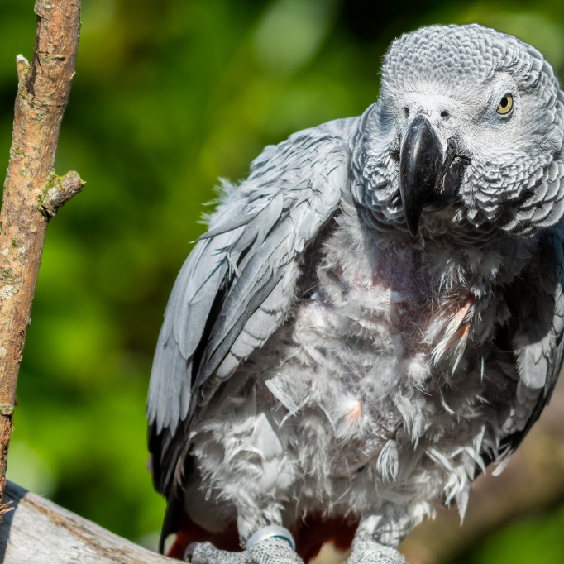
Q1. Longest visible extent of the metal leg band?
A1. 0.6 inches

